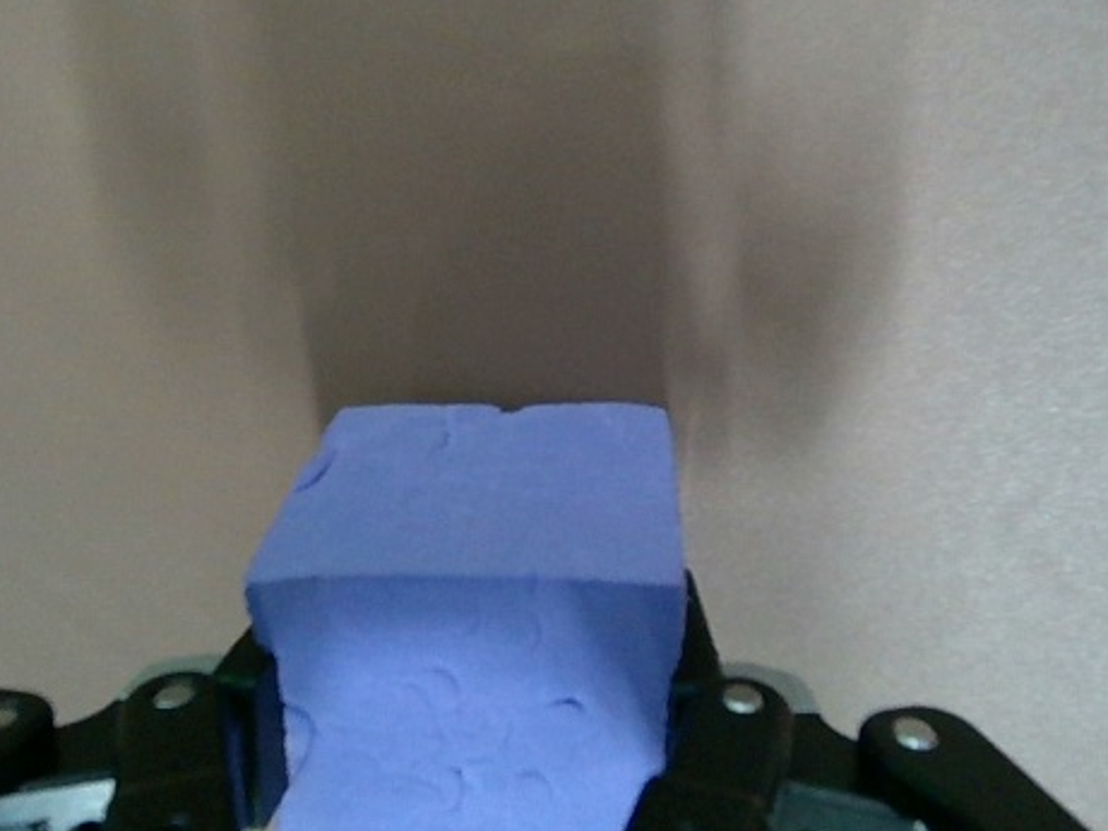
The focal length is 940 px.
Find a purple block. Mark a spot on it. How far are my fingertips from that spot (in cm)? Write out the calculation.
Where the fingertips would meet: at (492, 643), depth ≈ 16.4 cm
Purple block: at (465, 592), depth ≈ 12.1 cm
Forward = object depth − fingertip depth = 12.1 − 16.4 = -4.3 cm
Right of the fingertips ≈ -0.1 cm
Down from the fingertips ≈ -2.3 cm
Distance = √(forward² + right² + down²) = √((-4.3)² + (-0.1)² + (-2.3)²) = 4.9 cm
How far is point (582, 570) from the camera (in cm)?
12.0
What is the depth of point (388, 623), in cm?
12.3
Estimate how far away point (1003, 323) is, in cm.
14.7
